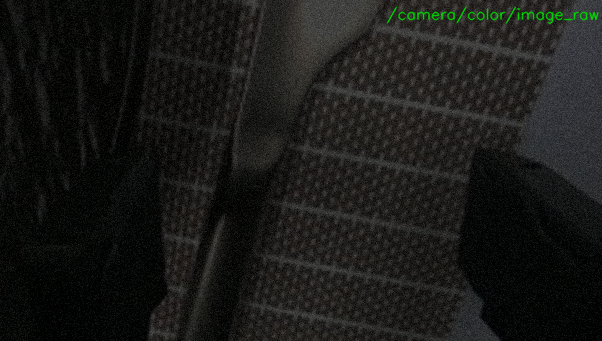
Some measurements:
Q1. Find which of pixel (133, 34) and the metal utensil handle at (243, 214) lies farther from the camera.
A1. metal utensil handle at (243, 214)

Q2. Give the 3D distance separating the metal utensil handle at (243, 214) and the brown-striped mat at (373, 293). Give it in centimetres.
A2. 3.4

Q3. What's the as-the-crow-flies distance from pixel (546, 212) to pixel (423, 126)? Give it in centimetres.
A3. 3.7

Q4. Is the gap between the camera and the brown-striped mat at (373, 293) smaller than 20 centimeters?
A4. Yep

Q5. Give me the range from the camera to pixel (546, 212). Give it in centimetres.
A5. 8.1

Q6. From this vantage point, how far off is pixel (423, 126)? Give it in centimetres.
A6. 11.4

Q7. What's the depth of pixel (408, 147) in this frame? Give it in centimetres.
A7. 11.5

